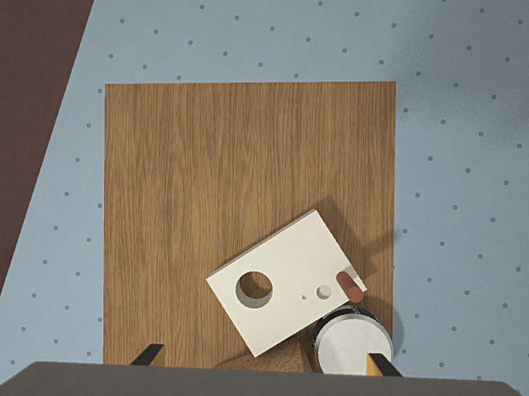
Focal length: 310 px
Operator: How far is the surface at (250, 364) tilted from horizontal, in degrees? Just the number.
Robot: 90
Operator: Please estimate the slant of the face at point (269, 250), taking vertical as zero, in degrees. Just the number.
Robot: 90
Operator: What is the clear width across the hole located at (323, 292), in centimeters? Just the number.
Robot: 1.6
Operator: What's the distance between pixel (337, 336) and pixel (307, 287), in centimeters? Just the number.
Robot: 6.0
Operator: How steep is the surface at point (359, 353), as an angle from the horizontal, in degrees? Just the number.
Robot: 0
